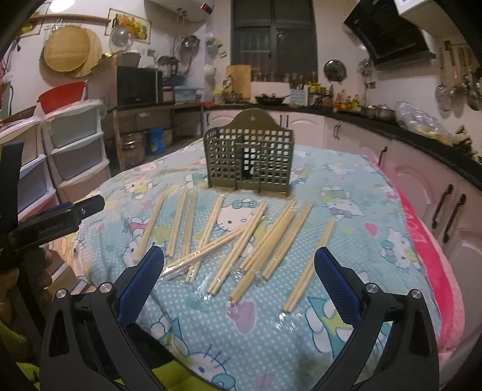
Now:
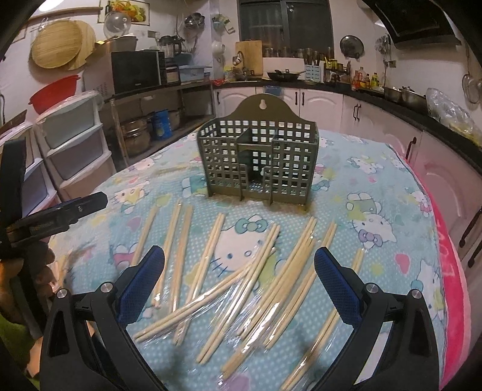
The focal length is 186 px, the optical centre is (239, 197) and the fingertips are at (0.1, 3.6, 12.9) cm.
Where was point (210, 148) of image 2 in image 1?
[213, 147]
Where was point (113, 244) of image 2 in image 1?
[128, 217]
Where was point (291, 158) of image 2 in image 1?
[274, 153]
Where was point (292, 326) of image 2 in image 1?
[284, 264]
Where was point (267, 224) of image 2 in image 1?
[257, 203]
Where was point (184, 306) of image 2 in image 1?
[195, 251]
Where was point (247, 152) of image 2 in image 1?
[241, 149]
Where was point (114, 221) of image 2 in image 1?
[126, 203]
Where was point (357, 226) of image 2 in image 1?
[329, 205]
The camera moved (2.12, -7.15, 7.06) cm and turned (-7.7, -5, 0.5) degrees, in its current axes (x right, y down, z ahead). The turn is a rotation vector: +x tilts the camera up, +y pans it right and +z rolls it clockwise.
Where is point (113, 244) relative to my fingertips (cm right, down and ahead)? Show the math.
Match in image 1: (128, 217)
Lens distortion: too large to triangulate
Depth ≈ 22.8 cm
Right of the camera ≈ -19.3 cm
Down from the camera ≈ 7.2 cm
Offset = (right, down, depth) - fingertips = (-19.3, 7.2, 22.8) - (0.1, 3.6, 12.9) = (-19.4, 3.6, 9.9) cm
Between the fingers? no
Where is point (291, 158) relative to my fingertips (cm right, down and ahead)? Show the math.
Match in image 1: (274, 153)
Lens distortion: small
With the camera's turn undone = (274, 153) rotated by (7.7, 5, -0.5) degrees = (293, 124)
Disparity in y = 124 - 158 = -34 px
Pixels from centre = 124 - 197 = -73 px
Depth = (focal length · move down - pixels from centre · move ahead) / disparity = (186 · (-7.15) - (-73) · 7.06) / (-34) = (-1329.9 - (-515.38)) / (-34) = -814.52 / (-34) = 24.0 cm
Right of the camera ≈ 7.0 cm
Down from the camera ≈ -5.2 cm
Offset = (right, down, depth) - fingertips = (7.0, -5.2, 24.0) - (0.1, 3.6, 12.9) = (6.9, -8.8, 11.1) cm
Between the fingers? no
